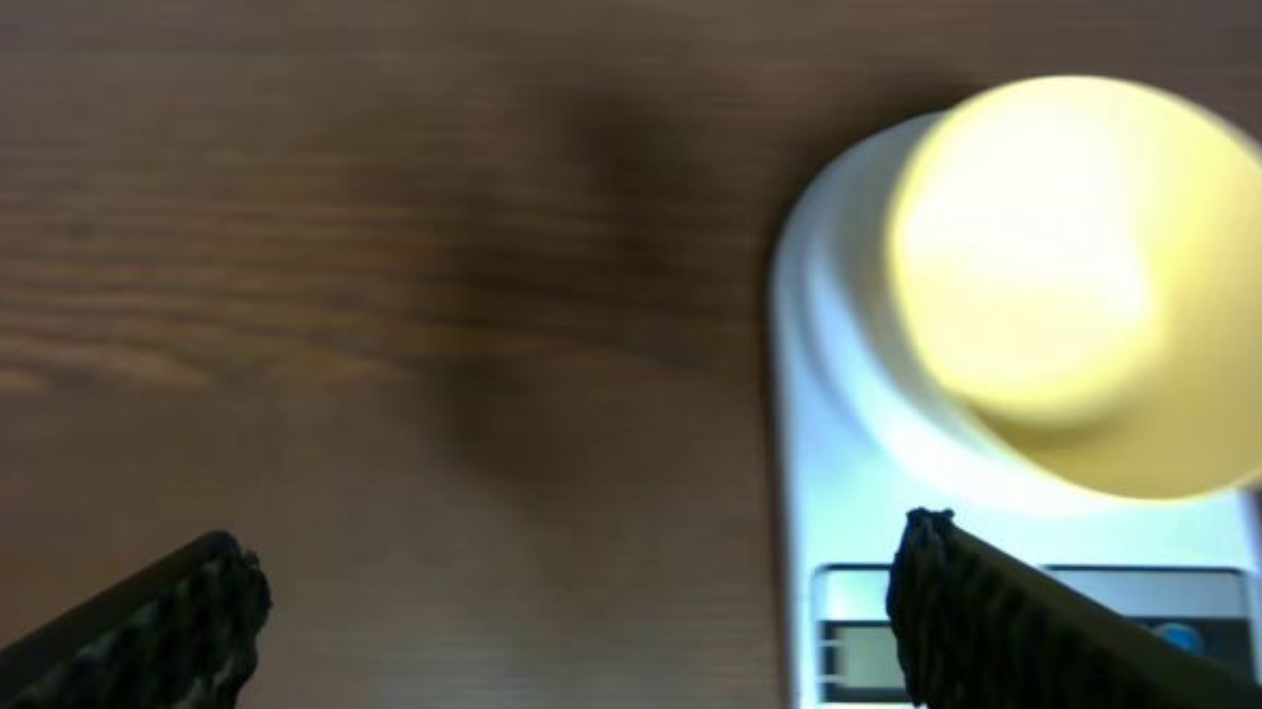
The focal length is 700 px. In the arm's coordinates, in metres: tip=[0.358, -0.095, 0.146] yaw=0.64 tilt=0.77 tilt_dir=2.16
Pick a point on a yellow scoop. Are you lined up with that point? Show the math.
Yellow scoop: at (1075, 236)
Spot straight below the gripper: (553, 554)
Gap right in the picture ~ 0.169 m
Gap up in the picture ~ 0.100 m
Picture right, in the arm's axes = (cos(yaw), sin(yaw)) = (cos(0.64), sin(0.64)) = (0.802, 0.597)
Picture up, in the arm's axes = (-sin(yaw), cos(yaw)) = (-0.597, 0.802)
Move = gap right * picture right + gap up * picture up = 0.169 * (0.802, 0.597) + 0.100 * (-0.597, 0.802) = (0.076, 0.181) m
Target = tip + move = (0.358, -0.095) + (0.076, 0.181) = (0.434, 0.086) m
Distance to move = sqrt(0.076**2 + 0.181**2) = 0.196 m
Lined up (within 0.02 m)? 0.196 >= 0.02, so no
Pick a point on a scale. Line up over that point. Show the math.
Scale: at (1161, 558)
Spot straight below the gripper: (553, 554)
Gap right in the picture ~ 0.197 m
Gap up in the picture ~ -0.001 m
Picture right, in the arm's axes = (cos(yaw), sin(yaw)) = (cos(0.64), sin(0.64)) = (0.802, 0.597)
Picture up, in the arm's axes = (-sin(yaw), cos(yaw)) = (-0.597, 0.802)
Move = gap right * picture right + gap up * picture up = 0.197 * (0.802, 0.597) + (-0.001) * (-0.597, 0.802) = (0.159, 0.117) m
Target = tip + move = (0.358, -0.095) + (0.159, 0.117) = (0.517, 0.022) m
Distance to move = sqrt(0.159**2 + 0.117**2) = 0.197 m
Already lined up (within 0.02 m)? 0.197 >= 0.02, so no
